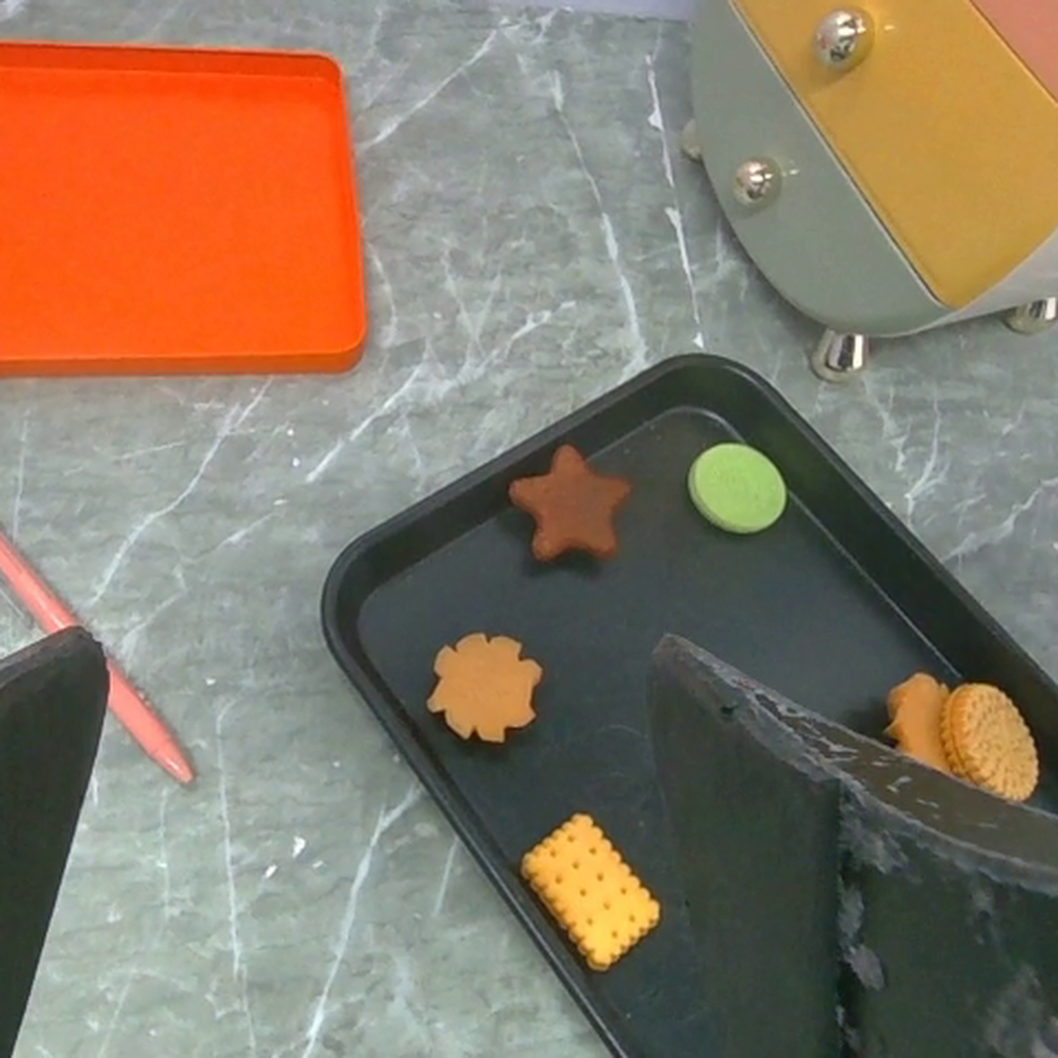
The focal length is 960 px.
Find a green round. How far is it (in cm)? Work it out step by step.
Location: (737, 488)
Opposite edges: (702, 452), (772, 523)
Apparent size = √((772 − 702)² + (523 − 452)²) = 100 px
Physical size ≈ 4.4 cm
Depth = focal length × physical size / apparent size = 960 × 4.4 / 100 = 42.2 cm
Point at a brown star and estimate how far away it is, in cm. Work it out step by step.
Location: (574, 501)
Opposite edges: (512, 504), (627, 499)
Apparent size = √((627 − 512)² + (504 − 499)²) = 115 px
Physical size ≈ 4.9 cm
Depth = focal length × physical size / apparent size = 960 × 4.9 / 115 = 40.9 cm
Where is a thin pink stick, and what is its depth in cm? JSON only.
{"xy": [142, 719], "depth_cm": 35.7}
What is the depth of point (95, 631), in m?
0.377
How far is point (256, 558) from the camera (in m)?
0.399
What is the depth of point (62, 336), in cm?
43.5
